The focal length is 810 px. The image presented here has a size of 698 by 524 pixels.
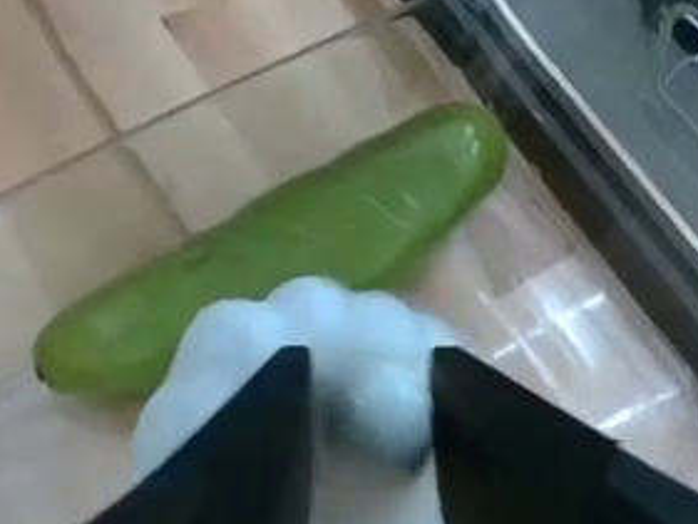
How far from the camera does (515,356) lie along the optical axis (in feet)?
0.92

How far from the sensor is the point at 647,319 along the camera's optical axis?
0.971 feet

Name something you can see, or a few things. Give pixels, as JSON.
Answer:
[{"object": "garlic", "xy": [224, 373]}]

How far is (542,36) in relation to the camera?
0.30 metres

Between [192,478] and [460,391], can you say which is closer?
[192,478]

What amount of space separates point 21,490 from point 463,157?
0.550ft

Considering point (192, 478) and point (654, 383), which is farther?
point (654, 383)

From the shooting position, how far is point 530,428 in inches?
3.23

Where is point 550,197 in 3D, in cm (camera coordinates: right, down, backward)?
(7.6, -2.5, -31.1)

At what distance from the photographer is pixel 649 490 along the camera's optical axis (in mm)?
69

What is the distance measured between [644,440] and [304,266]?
13.5 cm

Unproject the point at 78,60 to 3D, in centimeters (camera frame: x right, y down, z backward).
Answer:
(-10.2, -7.6, -29.9)

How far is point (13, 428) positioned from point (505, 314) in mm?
167

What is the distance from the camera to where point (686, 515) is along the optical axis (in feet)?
0.22

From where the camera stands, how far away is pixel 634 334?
0.961 ft

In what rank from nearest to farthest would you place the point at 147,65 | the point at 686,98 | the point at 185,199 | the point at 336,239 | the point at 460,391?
the point at 460,391 < the point at 336,239 < the point at 686,98 < the point at 185,199 < the point at 147,65

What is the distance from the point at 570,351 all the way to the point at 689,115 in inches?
3.45

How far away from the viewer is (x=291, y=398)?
0.09 meters
